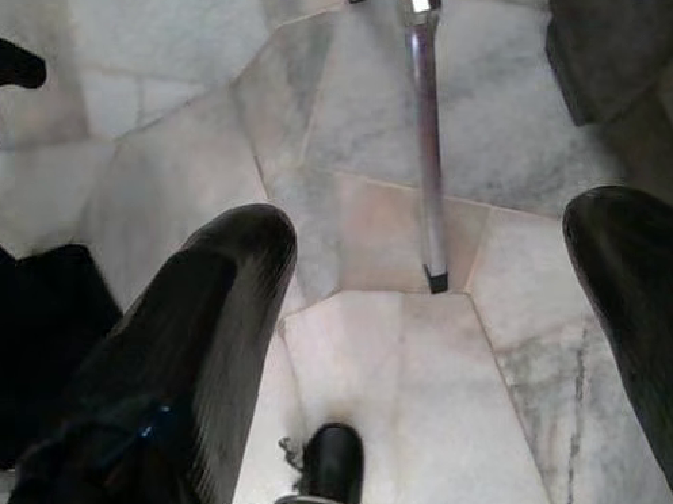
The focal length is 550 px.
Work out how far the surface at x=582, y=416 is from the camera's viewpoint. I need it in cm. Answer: 64.4 cm.
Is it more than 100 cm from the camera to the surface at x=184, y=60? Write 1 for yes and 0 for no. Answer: 0
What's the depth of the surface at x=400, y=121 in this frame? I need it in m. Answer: 0.702 m.
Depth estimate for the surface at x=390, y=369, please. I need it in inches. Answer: 26.2 in.
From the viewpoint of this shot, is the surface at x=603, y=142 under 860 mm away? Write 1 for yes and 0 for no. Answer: 1
